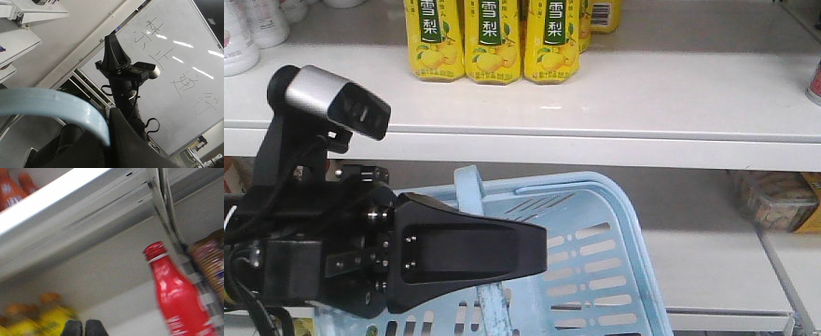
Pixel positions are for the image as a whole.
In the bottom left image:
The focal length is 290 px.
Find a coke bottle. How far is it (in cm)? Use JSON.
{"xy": [183, 312], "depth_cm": 36.1}
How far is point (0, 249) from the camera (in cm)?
42.6
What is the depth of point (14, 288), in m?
0.77
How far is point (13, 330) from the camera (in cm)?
54.7
